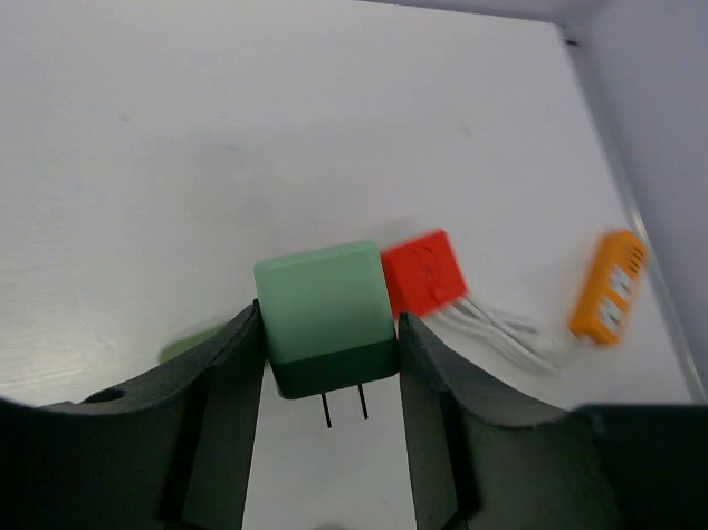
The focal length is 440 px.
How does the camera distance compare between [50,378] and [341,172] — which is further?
[341,172]

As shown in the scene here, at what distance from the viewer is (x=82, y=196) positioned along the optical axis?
0.340 m

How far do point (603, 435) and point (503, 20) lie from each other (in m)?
0.697

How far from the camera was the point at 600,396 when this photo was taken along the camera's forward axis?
0.513 metres

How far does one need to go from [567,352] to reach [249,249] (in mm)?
381

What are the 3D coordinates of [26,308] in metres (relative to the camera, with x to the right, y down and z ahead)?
(-0.235, 0.031, 0.309)

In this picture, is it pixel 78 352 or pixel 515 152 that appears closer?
pixel 78 352

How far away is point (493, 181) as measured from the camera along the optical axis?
0.524 meters

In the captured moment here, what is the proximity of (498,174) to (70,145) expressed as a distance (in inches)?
17.45

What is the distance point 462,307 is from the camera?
43.6cm

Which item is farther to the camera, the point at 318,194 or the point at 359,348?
the point at 318,194

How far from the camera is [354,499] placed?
1.211 ft

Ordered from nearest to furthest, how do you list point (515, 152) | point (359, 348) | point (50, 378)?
point (359, 348) → point (50, 378) → point (515, 152)

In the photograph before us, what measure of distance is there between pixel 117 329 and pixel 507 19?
2.054 ft

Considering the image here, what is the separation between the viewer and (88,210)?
1.116 feet

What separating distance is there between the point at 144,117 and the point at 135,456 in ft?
1.266

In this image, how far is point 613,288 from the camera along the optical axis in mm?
519

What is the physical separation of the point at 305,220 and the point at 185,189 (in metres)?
0.109

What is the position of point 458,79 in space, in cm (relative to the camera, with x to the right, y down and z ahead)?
(13.0, -23.0, 54.2)

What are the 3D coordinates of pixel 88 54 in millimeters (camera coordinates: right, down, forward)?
(-226, -180, 368)

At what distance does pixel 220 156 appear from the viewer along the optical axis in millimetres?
394

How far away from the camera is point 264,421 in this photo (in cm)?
35.5

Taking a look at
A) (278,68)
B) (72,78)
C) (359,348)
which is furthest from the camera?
(278,68)
